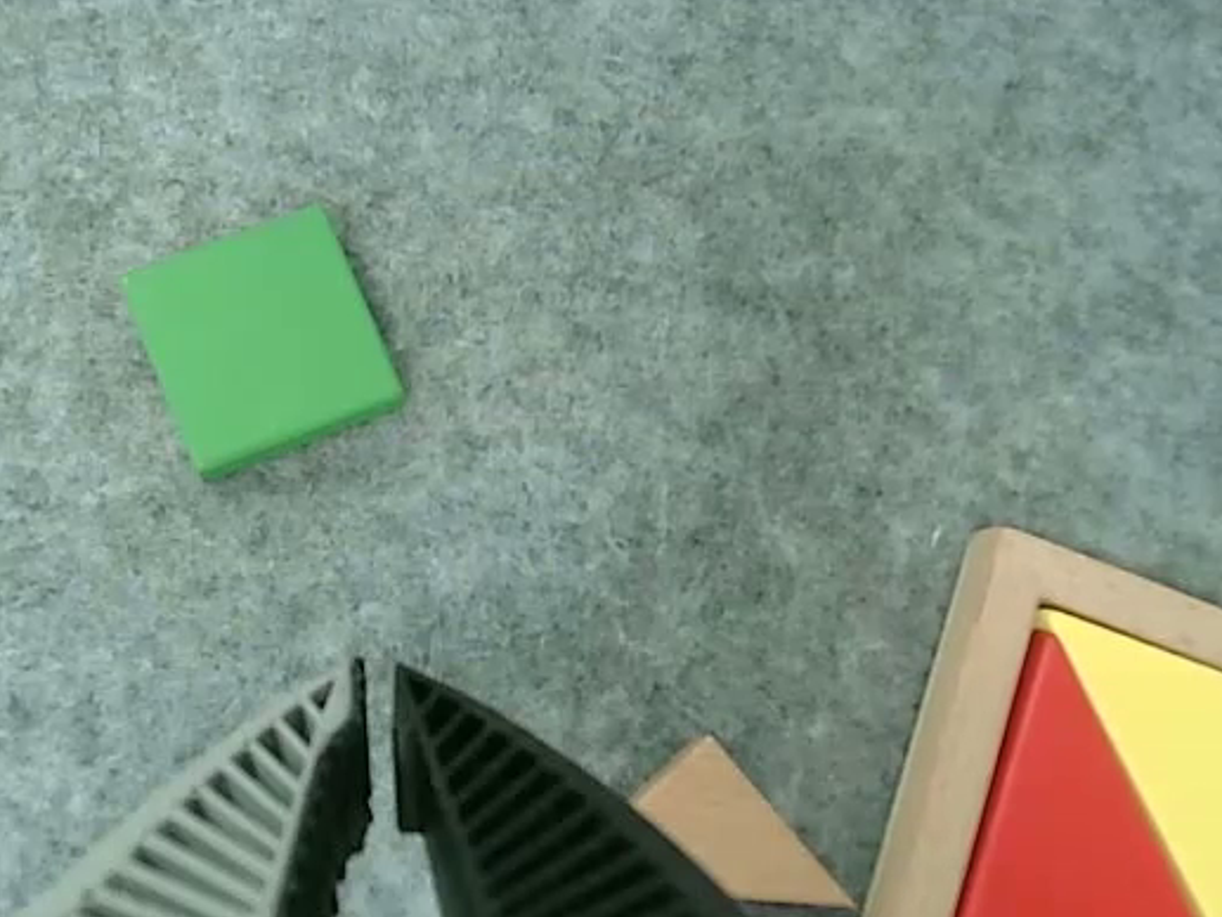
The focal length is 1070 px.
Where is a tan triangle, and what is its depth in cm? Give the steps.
Location: (733, 830)
Opposite edges: (666, 763), (794, 905)
Apparent size = sqrt((794 - 666)**2 + (905 - 763)**2) = 191 px
True size ~ 3.0 cm
Depth = focal length * true size / apparent size = 1070 * 3.0 / 191 = 16.8 cm
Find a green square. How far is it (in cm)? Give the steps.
Location: (261, 336)
Opposite edges: (158, 380), (366, 300)
Apparent size = sqrt((366 - 158)**2 + (380 - 300)**2) = 223 px
True size ~ 3.6 cm
Depth = focal length * true size / apparent size = 1070 * 3.6 / 223 = 17.3 cm
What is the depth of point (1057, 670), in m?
0.17
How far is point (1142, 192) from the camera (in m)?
0.20
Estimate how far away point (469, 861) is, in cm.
9.6
